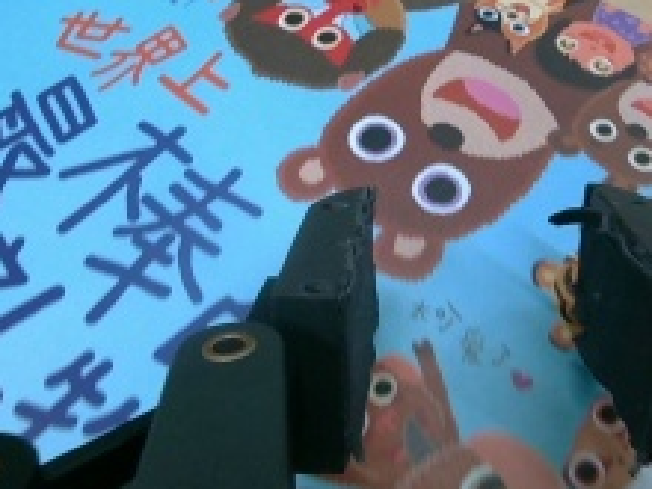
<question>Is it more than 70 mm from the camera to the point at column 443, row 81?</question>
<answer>yes</answer>
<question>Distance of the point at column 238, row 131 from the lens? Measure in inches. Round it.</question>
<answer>5 in</answer>
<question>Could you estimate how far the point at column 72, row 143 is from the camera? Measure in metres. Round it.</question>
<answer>0.14 m</answer>
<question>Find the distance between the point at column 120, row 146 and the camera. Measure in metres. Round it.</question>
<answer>0.14 m</answer>
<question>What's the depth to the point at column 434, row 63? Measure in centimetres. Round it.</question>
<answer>14 cm</answer>
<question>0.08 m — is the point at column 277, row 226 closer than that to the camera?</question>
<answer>no</answer>
